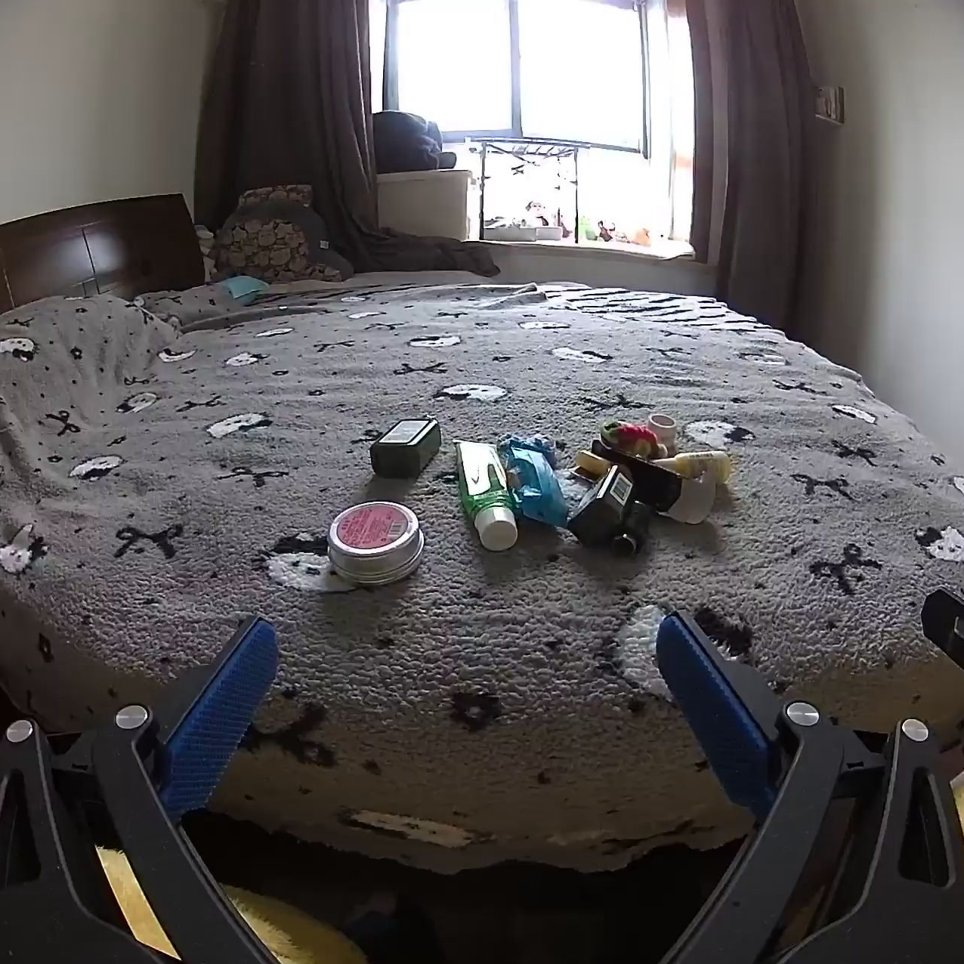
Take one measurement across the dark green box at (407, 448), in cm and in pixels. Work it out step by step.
True size ≈ 6.9 cm
Edge pixels: (369, 448), (439, 448)
Size in pixels = 439 − 369 = 70 px
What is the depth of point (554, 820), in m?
0.24
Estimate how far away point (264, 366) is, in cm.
74.2
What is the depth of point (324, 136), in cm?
134.9
